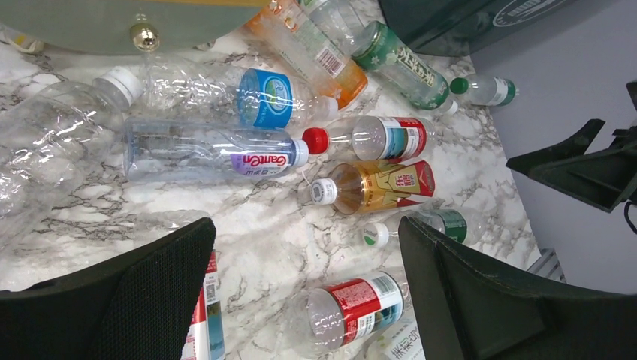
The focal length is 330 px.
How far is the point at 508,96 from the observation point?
2.333ft

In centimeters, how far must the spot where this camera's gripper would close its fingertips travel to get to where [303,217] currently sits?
24.9

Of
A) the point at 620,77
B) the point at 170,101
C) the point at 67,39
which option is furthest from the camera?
the point at 620,77

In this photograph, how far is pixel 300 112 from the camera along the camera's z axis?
0.37 m

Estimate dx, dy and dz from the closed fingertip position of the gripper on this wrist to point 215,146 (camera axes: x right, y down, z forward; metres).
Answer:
(-0.101, -0.057, 0.184)

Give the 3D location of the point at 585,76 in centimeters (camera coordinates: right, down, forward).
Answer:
(52.6, -21.4, 64.1)

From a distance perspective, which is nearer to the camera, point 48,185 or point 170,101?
point 48,185

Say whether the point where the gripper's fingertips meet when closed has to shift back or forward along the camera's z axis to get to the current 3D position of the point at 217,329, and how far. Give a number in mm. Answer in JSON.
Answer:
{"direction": "forward", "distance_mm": 109}

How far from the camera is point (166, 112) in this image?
324mm

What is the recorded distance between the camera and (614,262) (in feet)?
2.26

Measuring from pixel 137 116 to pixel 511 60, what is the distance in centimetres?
77.2

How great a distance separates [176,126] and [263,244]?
0.498 ft

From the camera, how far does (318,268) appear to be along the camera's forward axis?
39.1cm

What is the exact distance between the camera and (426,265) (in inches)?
4.52

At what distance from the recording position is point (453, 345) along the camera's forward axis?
0.09 metres

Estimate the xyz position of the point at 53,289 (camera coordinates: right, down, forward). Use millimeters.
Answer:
(-56, 22, 67)

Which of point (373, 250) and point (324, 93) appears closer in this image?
point (324, 93)

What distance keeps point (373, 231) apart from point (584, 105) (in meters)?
0.57

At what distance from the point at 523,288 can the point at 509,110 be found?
0.82 meters

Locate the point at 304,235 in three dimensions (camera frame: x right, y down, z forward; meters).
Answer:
(-0.020, 0.061, 0.392)

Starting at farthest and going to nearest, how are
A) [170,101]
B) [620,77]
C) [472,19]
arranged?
1. [620,77]
2. [472,19]
3. [170,101]

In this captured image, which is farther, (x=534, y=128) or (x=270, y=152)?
(x=534, y=128)

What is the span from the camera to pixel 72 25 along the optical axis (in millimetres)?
240

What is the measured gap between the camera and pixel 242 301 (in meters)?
0.33

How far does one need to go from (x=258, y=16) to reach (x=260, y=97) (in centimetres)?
11.7

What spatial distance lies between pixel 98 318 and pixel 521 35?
87.7cm

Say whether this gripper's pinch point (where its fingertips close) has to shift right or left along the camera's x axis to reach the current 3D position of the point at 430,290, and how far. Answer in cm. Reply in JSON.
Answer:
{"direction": "right", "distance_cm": 4.5}
